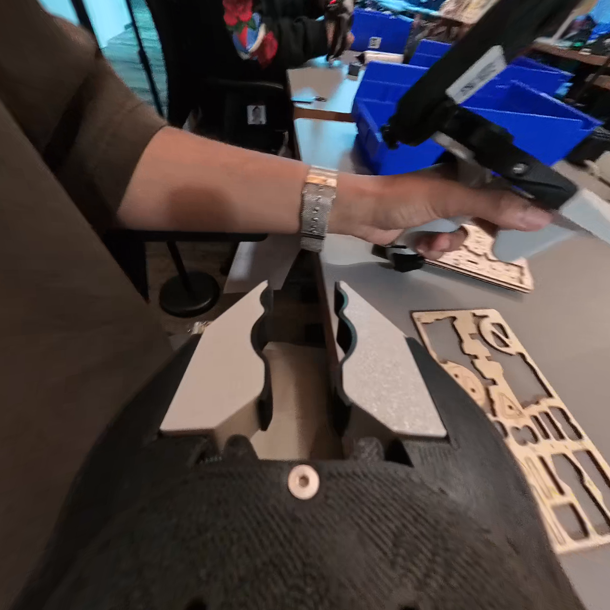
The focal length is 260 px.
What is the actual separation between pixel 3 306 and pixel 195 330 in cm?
17.3

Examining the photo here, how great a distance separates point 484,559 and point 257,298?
98 mm

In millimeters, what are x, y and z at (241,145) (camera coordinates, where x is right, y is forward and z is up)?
(-215, 873, 545)

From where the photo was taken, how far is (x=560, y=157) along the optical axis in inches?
14.92

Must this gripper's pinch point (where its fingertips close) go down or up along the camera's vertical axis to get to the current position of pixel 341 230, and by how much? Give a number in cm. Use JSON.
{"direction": "up", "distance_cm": 5.4}

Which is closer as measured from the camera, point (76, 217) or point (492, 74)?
point (76, 217)

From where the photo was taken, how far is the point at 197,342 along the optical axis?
9.0cm

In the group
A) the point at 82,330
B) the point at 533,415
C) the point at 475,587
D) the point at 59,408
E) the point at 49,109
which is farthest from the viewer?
the point at 533,415

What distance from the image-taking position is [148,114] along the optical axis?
8.05 inches

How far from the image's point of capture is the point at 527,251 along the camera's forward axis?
7.32 inches

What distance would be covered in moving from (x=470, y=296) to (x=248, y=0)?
856 mm

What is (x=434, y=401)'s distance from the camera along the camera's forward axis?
7.0 cm

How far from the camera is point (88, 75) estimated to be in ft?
0.585

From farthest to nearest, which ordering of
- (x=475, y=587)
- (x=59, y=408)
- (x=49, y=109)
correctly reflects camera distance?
(x=49, y=109) → (x=59, y=408) → (x=475, y=587)

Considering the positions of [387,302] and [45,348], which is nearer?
[45,348]

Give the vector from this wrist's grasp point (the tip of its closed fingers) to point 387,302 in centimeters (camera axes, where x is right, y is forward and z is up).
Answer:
(7.9, 9.3, -1.2)

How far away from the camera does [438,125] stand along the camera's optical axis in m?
0.178

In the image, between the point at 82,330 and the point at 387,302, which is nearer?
the point at 82,330

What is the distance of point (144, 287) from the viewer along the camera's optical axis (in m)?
0.323

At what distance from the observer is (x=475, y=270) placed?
27.1cm

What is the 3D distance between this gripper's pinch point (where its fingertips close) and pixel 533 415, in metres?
0.200

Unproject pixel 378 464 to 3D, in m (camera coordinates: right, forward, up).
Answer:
(0.015, 0.052, -0.033)

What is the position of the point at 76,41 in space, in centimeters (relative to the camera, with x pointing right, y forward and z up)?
(-15.3, 17.1, 17.6)

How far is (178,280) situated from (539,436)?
1182 millimetres

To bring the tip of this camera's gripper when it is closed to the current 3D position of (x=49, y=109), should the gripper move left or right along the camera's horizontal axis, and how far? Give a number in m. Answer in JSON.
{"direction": "left", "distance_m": 0.163}

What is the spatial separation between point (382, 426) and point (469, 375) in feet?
0.597
